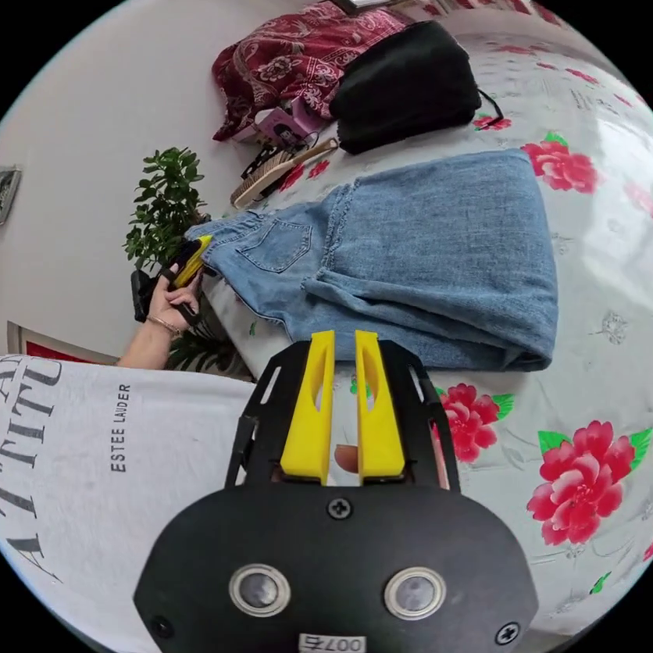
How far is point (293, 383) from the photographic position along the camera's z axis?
0.086 m

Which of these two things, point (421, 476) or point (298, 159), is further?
point (298, 159)

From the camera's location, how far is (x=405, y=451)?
60 millimetres

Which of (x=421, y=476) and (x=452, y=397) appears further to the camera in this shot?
(x=452, y=397)

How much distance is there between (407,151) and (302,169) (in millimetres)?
444

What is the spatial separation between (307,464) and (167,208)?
88.8 centimetres

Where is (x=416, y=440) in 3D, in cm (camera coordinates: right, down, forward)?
(3.0, 3.7, 6.2)

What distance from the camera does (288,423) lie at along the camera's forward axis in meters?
0.071

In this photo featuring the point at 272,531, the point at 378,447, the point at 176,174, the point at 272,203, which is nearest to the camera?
the point at 272,531

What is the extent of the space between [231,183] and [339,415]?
1.284m

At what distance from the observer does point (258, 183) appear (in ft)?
2.396

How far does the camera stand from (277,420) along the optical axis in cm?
7.2

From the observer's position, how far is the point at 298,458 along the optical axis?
0.060 m

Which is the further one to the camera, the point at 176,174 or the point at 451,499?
the point at 176,174

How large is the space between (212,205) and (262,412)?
4.296 feet

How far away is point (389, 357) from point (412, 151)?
0.461m

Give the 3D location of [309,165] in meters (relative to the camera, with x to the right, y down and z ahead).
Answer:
(-0.059, -0.544, 0.632)

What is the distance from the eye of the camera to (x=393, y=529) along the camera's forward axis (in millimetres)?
36

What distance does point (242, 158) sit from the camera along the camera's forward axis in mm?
956

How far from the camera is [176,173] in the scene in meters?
0.494

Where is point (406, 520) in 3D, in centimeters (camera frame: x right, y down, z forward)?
(1.9, 4.5, 3.7)

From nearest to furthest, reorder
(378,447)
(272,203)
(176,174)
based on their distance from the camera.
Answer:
1. (378,447)
2. (176,174)
3. (272,203)
